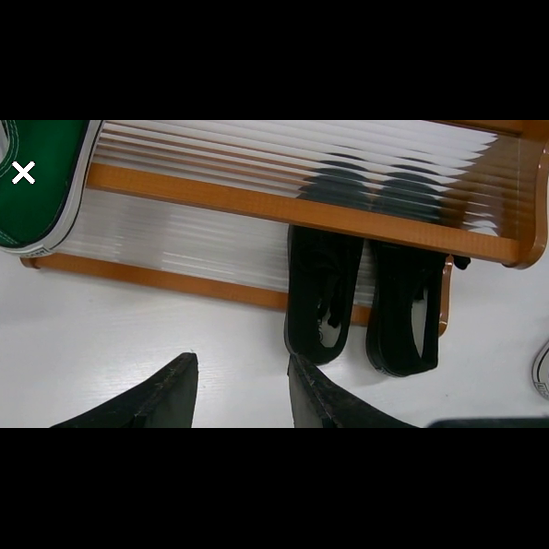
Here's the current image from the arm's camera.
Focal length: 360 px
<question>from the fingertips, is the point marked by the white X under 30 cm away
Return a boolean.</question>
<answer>True</answer>
